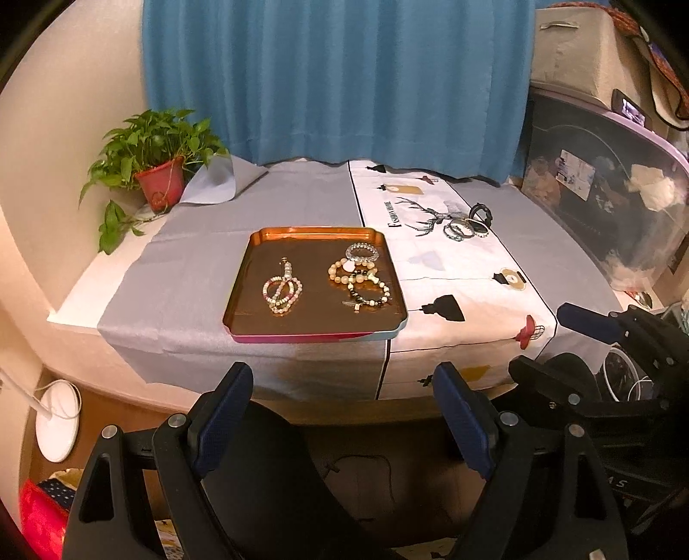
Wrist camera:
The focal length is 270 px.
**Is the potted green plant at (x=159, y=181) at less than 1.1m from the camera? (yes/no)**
yes

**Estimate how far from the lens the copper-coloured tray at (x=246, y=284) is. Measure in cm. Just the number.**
41.2

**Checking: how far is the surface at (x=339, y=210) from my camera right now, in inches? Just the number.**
23.4

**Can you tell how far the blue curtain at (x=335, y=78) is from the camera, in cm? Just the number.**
58.1

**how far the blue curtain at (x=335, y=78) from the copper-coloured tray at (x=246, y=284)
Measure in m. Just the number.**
0.643

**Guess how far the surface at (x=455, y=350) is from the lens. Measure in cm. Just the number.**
36.2

